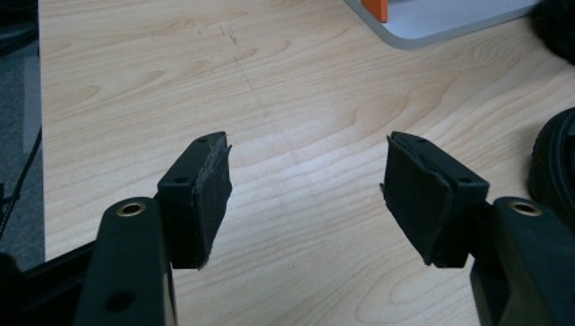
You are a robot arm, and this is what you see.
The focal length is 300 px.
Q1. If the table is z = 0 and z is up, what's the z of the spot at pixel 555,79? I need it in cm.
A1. 0.0 centimetres

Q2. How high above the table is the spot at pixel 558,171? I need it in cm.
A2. 2.7 centimetres

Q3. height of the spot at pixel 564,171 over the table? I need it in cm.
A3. 2.7 centimetres

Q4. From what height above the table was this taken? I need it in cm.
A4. 17.5 centimetres

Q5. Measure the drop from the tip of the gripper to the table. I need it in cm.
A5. 8.6 centimetres

